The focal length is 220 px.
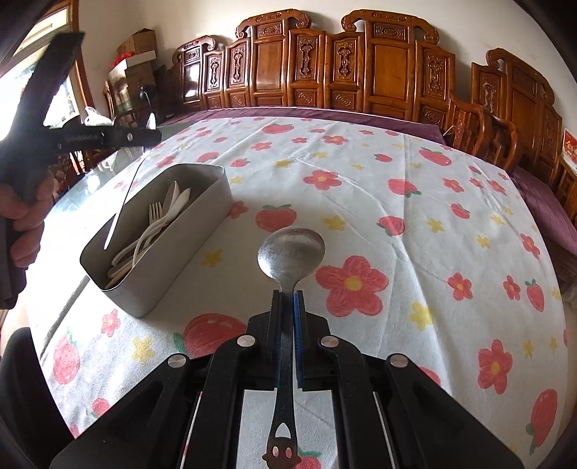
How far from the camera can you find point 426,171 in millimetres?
334

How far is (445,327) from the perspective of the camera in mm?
156

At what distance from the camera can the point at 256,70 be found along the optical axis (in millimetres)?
1078

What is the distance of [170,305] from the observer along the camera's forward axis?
19.9cm

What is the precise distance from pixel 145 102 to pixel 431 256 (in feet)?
6.911

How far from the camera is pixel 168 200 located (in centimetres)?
28.1

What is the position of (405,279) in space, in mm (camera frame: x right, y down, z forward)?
(118, 36, 197)

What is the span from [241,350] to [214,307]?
136mm

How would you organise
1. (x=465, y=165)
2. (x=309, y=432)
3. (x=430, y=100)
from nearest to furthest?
(x=309, y=432) → (x=465, y=165) → (x=430, y=100)

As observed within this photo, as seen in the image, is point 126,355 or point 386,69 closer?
point 126,355

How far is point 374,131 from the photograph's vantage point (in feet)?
1.537

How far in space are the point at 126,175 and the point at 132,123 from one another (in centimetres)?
140.3

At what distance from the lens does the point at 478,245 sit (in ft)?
0.695

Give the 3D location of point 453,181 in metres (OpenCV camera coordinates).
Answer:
(0.308, -0.115, 0.314)

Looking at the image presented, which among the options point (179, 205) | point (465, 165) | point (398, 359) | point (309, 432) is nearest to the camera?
point (398, 359)

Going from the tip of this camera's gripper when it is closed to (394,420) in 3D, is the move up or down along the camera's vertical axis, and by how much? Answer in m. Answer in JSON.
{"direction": "down", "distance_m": 0.019}

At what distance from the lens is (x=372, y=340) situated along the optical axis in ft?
0.531

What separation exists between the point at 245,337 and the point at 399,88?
4.098ft

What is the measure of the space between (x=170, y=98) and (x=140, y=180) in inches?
66.93

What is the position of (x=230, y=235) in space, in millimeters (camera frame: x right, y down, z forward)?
(-67, -9, 260)

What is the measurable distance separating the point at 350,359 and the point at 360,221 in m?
0.212

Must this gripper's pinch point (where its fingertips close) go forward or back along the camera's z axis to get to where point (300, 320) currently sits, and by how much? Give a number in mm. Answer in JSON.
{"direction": "back", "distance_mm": 36}

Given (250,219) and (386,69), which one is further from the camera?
(386,69)

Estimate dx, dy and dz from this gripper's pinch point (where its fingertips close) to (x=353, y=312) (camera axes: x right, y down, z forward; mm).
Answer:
(57, 24, 52)

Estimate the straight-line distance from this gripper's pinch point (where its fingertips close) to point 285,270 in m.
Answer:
0.021

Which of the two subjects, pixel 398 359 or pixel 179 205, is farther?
pixel 179 205

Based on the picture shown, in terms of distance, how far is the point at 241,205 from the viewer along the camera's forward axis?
29.9 cm
